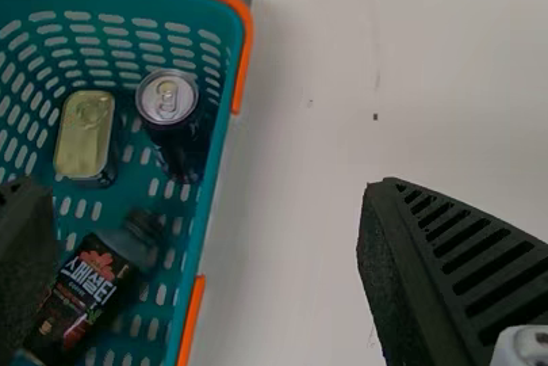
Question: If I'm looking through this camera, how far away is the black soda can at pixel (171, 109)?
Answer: About 45.3 cm.

